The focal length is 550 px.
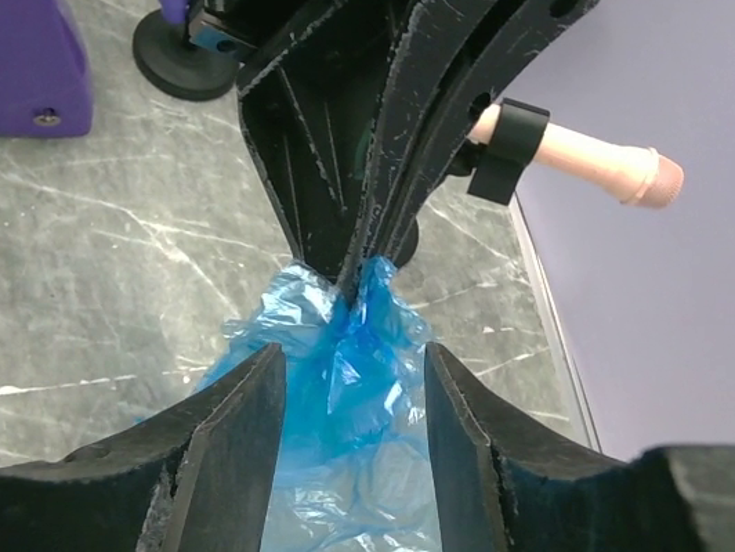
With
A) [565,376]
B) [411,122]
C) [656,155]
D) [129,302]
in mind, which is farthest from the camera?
[565,376]

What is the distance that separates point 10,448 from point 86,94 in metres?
0.31

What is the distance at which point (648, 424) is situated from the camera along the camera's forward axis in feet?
2.05

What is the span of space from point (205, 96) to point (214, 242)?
0.567 feet

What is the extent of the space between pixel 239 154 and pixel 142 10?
198 millimetres

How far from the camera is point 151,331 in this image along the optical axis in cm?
50.2

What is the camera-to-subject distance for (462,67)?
146 millimetres

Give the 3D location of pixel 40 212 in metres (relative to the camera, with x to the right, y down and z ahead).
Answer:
(-0.299, -0.058, 0.498)

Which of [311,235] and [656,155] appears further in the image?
[656,155]

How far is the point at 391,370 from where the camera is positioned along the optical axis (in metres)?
0.16

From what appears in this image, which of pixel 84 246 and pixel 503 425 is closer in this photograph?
pixel 503 425

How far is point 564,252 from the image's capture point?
72.8cm

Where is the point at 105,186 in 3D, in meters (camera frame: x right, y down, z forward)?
(-0.255, -0.087, 0.531)

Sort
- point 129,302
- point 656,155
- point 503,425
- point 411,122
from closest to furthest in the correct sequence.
point 503,425 < point 411,122 < point 656,155 < point 129,302

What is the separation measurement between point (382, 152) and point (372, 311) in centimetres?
4.6

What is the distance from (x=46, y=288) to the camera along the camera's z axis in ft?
1.57

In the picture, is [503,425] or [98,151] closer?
[503,425]

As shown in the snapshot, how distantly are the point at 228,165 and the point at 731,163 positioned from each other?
1.690ft

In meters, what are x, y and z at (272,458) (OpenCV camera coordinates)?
(-0.023, 0.045, 0.132)

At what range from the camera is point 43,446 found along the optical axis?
43.7 centimetres

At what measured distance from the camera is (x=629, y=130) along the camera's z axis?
631 mm

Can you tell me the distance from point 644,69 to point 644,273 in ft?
0.75

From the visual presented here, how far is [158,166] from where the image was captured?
55.9cm
